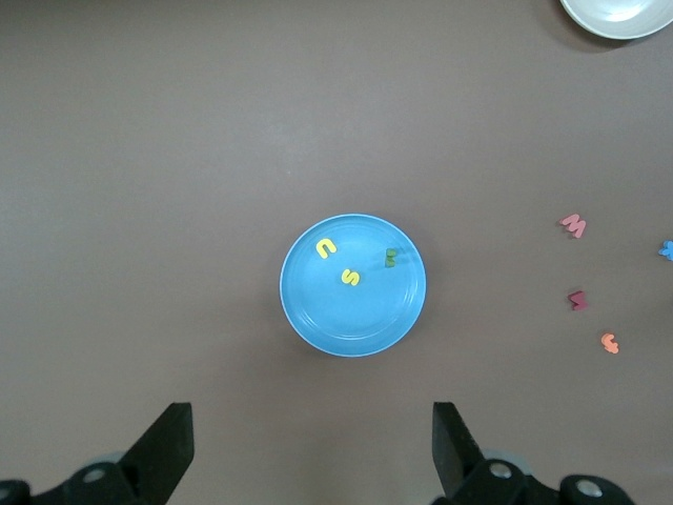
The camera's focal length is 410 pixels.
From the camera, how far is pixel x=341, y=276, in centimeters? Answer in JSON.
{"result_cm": 56}
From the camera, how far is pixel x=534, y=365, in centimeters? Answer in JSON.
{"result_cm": 60}
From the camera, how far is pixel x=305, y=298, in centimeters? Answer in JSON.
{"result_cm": 56}
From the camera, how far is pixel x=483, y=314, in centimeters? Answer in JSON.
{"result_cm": 59}
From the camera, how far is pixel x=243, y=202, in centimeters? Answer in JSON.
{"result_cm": 55}
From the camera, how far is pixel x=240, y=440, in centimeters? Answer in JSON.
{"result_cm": 60}
